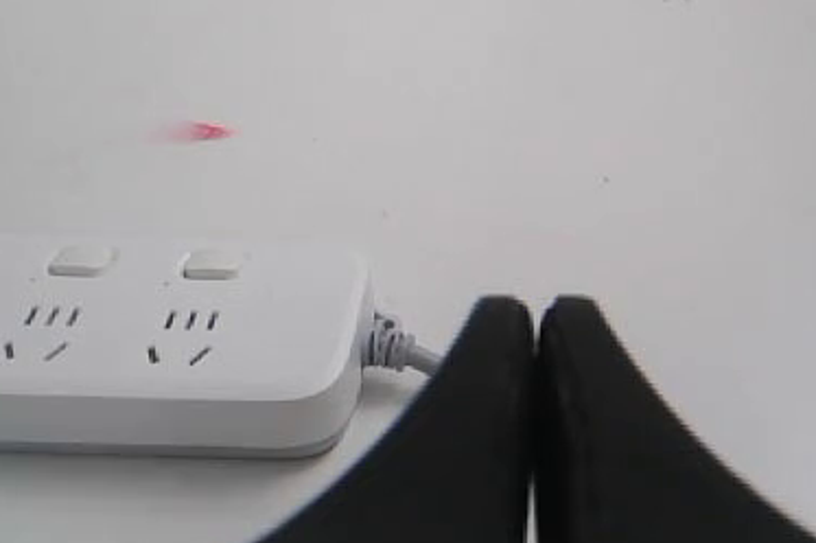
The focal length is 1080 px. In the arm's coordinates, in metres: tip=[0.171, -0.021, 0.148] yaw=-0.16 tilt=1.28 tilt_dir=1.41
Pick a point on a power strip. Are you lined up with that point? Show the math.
Power strip: pixel (33, 342)
Spot straight below the gripper: below the image
Error right in the image ~ -0.139 m
Error up in the image ~ 0.141 m
Image right, in the arm's axes = (cos(yaw), sin(yaw)) = (cos(-0.16), sin(-0.16)) = (0.987, -0.159)
Image up, in the arm's axes = (-sin(yaw), cos(yaw)) = (0.159, 0.987)
Move = error right * image right + error up * image up = -0.139 * (0.987, -0.159) + 0.141 * (0.159, 0.987) = (-0.115, 0.161) m
Target = tip + move = (0.171, -0.021) + (-0.115, 0.161) = (0.056, 0.140) m
Distance to move = sqrt((-0.115)**2 + 0.161**2) = 0.198 m
Lined up (within 0.02 m)? 0.198 >= 0.02, so no
